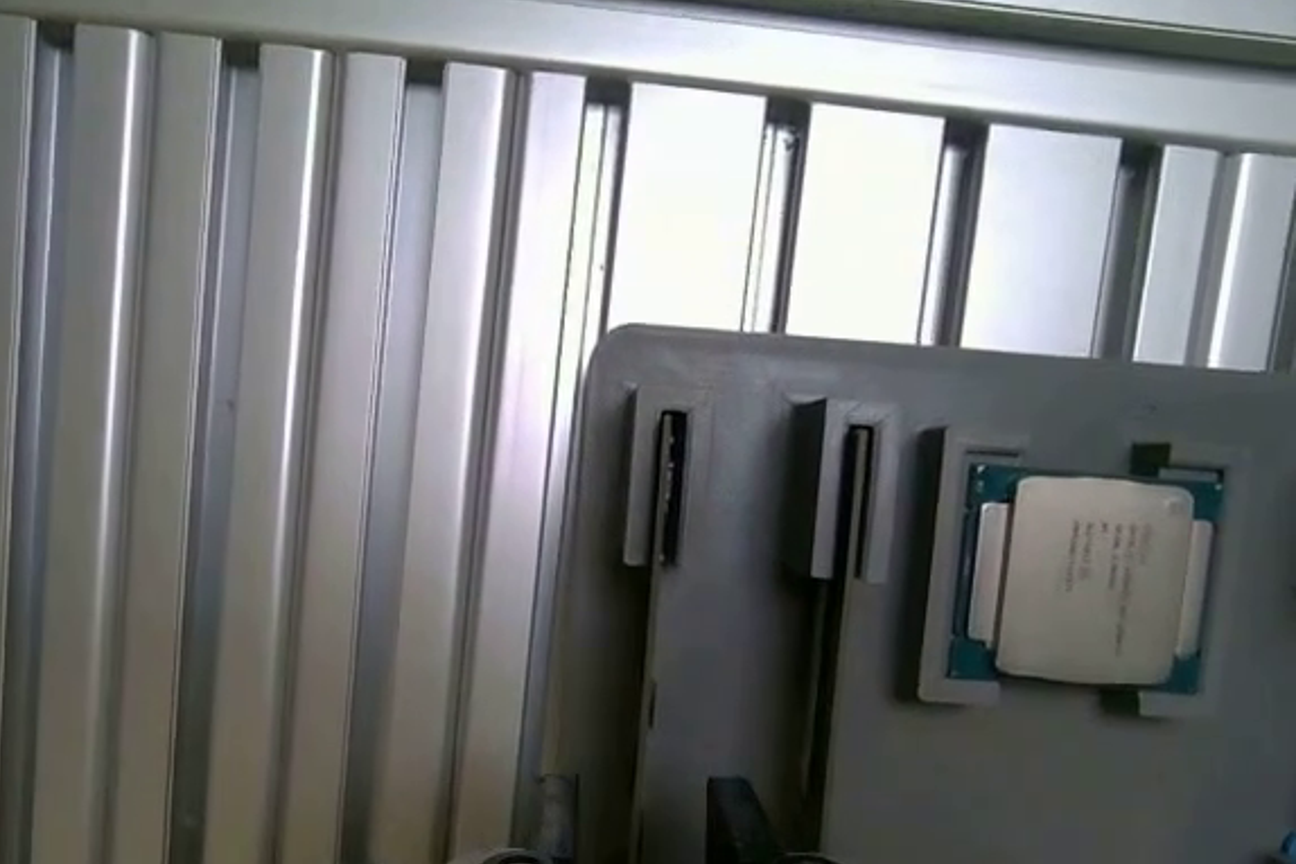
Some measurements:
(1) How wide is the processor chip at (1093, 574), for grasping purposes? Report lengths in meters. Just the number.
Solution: 0.037
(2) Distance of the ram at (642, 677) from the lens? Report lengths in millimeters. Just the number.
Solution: 191
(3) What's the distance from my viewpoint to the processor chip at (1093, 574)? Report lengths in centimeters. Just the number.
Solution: 18.0
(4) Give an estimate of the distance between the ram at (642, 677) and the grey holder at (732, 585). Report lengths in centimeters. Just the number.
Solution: 2.8
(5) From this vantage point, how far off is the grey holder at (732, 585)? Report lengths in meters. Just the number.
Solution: 0.193
